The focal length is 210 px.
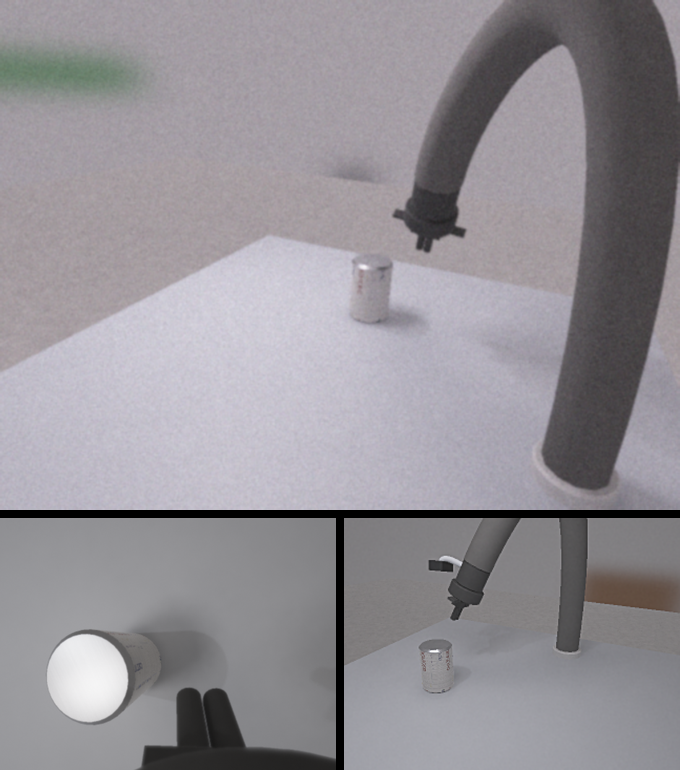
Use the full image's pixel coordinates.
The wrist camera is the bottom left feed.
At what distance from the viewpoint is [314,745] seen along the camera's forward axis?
23.7 cm

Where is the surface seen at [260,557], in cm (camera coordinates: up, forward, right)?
(9.9, 24.2, 10.6)

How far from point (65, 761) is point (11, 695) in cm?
11.9

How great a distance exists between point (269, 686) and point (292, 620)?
7.8cm

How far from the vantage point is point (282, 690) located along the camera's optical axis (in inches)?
9.48

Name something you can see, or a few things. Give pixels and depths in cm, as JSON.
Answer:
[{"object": "can", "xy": [100, 673], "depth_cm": 15.8}]

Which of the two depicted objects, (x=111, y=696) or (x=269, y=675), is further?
(x=269, y=675)

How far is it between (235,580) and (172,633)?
0.314 ft

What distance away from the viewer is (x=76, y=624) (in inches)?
11.03

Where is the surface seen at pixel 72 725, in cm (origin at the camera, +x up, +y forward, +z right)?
(-10.9, 28.4, -12.7)

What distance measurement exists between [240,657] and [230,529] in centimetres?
15.0

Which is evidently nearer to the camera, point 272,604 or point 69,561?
point 272,604

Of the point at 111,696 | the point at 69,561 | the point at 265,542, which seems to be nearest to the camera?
the point at 111,696

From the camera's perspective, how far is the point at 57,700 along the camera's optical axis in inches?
6.47

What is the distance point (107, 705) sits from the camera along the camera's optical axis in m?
0.158

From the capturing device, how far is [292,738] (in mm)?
240

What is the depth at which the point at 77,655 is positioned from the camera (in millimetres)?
161

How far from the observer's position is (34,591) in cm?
29.0
